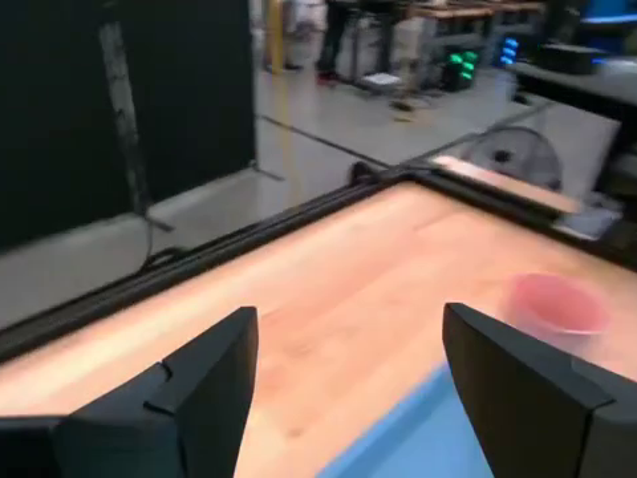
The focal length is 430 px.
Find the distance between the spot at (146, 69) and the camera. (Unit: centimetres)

Roughly 185.8 centimetres.

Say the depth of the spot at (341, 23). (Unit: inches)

Roughly 167.6 inches.

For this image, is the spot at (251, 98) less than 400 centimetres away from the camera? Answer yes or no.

Yes.

